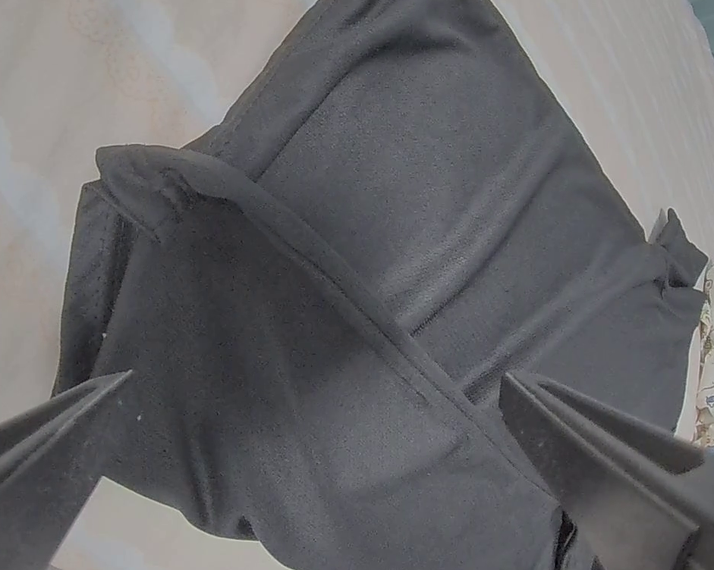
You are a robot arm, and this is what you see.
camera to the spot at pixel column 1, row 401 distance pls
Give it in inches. 4.1 inches
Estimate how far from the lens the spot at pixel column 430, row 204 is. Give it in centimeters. 19.4 centimeters
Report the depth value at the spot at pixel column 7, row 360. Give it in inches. 4.2 inches
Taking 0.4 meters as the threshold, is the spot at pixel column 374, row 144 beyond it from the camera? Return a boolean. false
